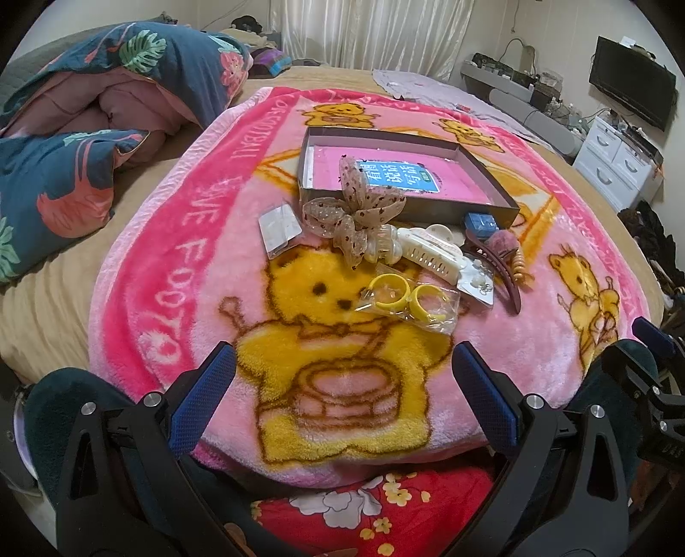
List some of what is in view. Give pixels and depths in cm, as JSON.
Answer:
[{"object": "plush pink blanket", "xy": [141, 265], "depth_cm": 22.9}]

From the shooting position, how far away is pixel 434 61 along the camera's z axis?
2.060m

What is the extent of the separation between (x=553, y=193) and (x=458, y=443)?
0.604 m

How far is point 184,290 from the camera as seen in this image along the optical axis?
0.223 meters

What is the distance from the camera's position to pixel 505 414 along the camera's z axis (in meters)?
0.061

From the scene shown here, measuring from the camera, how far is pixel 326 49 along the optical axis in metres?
1.968

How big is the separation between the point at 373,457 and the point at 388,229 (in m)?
0.213

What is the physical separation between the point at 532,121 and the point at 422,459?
92.14 inches

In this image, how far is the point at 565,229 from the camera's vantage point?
0.376 m

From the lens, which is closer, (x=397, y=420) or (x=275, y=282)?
(x=397, y=420)

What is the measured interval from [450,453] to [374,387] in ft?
0.446

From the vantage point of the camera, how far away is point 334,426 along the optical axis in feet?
0.591

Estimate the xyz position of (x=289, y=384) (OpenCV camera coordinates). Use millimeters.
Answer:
(-40, 84, 185)

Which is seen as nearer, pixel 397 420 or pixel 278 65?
pixel 397 420

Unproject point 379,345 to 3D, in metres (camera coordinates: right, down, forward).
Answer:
(0.031, 0.058, 0.205)

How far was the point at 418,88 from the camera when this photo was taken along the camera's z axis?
106.5 centimetres

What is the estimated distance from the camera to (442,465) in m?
0.249

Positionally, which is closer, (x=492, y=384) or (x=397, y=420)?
(x=492, y=384)
